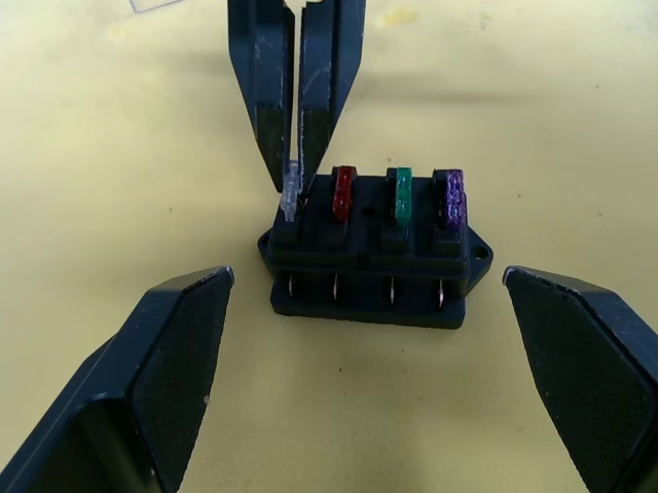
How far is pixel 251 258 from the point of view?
15.0 centimetres

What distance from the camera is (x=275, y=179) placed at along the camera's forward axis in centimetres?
12.1

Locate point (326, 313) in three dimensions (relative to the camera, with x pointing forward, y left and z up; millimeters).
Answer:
(130, 1, -22)

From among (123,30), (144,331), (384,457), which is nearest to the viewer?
(144,331)

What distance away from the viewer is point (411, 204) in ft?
0.409

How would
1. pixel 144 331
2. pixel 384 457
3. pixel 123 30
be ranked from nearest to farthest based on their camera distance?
pixel 144 331, pixel 384 457, pixel 123 30

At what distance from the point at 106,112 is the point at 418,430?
20.3 centimetres

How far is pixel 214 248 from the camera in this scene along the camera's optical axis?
0.153 meters

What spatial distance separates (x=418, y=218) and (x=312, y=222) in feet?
0.106

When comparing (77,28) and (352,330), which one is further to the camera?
(77,28)

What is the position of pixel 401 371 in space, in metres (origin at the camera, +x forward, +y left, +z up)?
(0.125, -0.023, -0.039)

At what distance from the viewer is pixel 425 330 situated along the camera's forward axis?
133mm

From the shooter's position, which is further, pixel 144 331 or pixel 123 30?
pixel 123 30

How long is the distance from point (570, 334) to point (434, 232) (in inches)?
1.91

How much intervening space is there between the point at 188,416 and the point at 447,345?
8.4 centimetres

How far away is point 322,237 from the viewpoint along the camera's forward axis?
11.7 centimetres

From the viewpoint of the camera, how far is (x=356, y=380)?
124 millimetres

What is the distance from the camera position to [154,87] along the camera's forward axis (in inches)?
8.23

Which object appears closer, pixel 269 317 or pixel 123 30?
pixel 269 317

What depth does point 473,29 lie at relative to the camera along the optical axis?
0.728ft

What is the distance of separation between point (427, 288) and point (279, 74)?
0.077 m

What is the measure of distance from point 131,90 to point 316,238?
0.155 m

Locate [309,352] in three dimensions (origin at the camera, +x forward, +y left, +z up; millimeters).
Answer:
(130, 6, -34)
